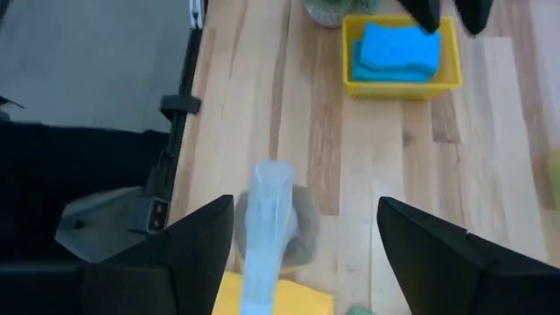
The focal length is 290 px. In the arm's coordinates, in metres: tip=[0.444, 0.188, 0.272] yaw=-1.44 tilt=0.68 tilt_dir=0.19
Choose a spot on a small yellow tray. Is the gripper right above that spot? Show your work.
Small yellow tray: at (402, 87)
Where the gripper would land: (298, 240)
Error right in the picture: about 0.139 m
Error up in the picture: about 0.193 m
Picture right, in the arm's axes = (cos(yaw), sin(yaw)) = (cos(-1.44), sin(-1.44)) = (0.130, -0.991)
Picture up, in the arm's axes = (-sin(yaw), cos(yaw)) = (0.991, 0.130)
Move = error right * picture right + error up * picture up = 0.139 * (0.130, -0.991) + 0.193 * (0.991, 0.130) = (0.209, -0.113) m
New position = tip + move = (0.444, 0.188) + (0.209, -0.113) = (0.653, 0.075) m
Length of the move = sqrt(0.209^2 + (-0.113)^2) = 0.238 m
Lined up (within 0.02 m)? 0.238 >= 0.02, so no
